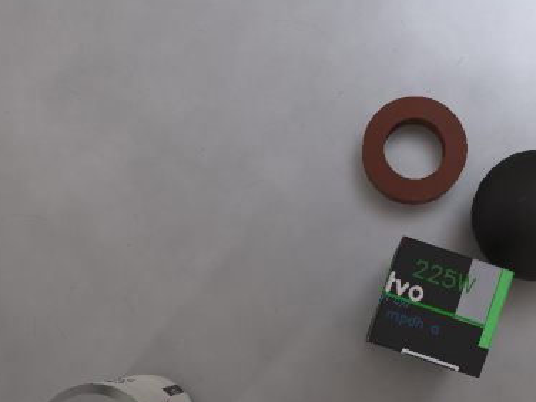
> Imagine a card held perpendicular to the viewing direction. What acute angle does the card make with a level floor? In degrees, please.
8
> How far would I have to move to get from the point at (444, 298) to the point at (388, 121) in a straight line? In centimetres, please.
15.3
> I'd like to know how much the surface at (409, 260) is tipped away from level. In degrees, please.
0
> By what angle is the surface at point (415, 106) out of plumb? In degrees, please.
90
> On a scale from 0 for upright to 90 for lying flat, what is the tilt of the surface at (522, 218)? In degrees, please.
67
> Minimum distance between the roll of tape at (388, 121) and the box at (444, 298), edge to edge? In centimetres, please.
3.0
